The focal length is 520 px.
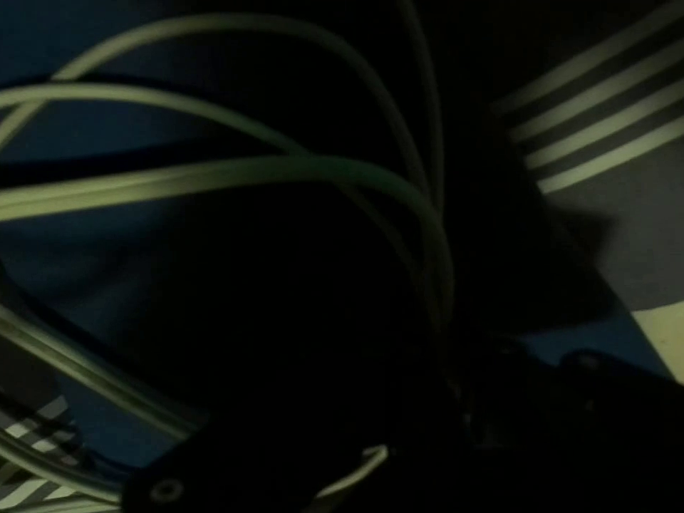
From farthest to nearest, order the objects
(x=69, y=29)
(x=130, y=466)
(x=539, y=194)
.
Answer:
(x=130, y=466) → (x=539, y=194) → (x=69, y=29)

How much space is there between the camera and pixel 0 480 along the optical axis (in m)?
0.202

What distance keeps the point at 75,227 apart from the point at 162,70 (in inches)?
1.97

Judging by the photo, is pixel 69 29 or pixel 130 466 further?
pixel 130 466

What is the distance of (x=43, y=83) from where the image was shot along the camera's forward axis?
0.414ft

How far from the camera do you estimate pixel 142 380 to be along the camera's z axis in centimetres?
16.0

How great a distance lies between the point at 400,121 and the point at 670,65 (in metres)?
0.076

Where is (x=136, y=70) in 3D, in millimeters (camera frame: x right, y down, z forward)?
(-50, -45, 127)

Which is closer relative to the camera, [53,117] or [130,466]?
[53,117]

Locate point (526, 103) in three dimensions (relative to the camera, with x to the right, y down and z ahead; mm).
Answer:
(51, -42, 145)

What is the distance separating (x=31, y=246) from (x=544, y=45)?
5.88 inches

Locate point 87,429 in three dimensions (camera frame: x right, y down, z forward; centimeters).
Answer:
(-8.5, 5.8, 17.3)

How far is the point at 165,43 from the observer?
0.409 feet

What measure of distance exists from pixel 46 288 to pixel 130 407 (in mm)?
43

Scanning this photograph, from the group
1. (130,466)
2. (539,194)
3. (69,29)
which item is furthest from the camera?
(130,466)

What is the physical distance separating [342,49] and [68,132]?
0.073 m

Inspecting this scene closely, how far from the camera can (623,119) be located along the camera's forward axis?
0.148m

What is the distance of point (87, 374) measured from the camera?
154 mm

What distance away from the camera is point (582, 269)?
155 mm

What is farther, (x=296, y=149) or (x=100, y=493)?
(x=100, y=493)

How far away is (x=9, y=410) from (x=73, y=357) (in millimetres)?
64

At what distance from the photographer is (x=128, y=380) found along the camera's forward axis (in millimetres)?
158

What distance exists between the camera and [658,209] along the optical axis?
160 mm
